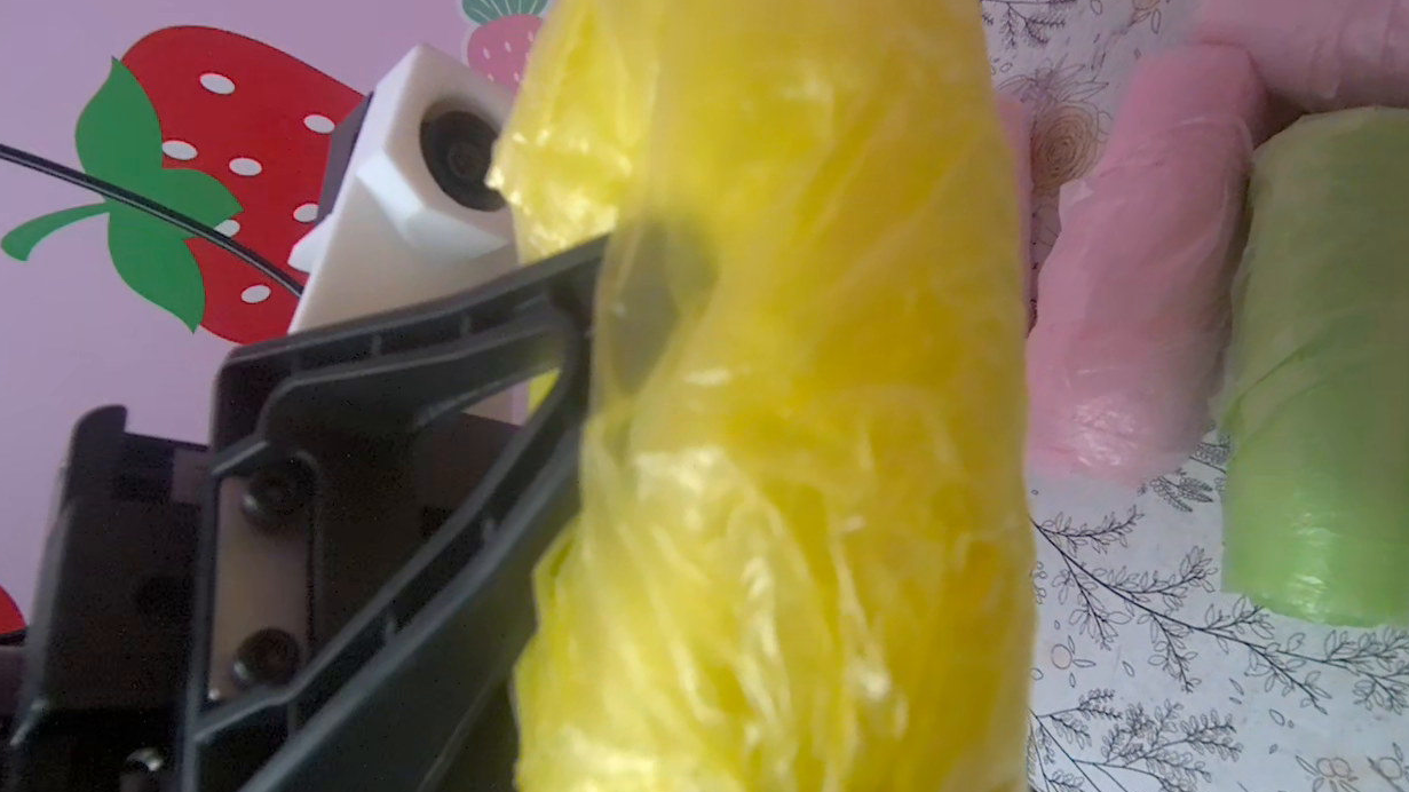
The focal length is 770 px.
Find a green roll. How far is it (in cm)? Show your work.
Position in the image: (1356, 267)
Edges: (1304, 617), (1377, 109)
Apparent size = √((1377 − 1304)² + (617 − 109)²) = 513 px
Actual size ≈ 13.7 cm
Depth = focal length × actual size / apparent size = 770 × 13.7 / 513 = 20.6 cm
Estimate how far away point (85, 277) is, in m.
0.425
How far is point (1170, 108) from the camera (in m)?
0.268
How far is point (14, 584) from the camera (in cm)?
45.7
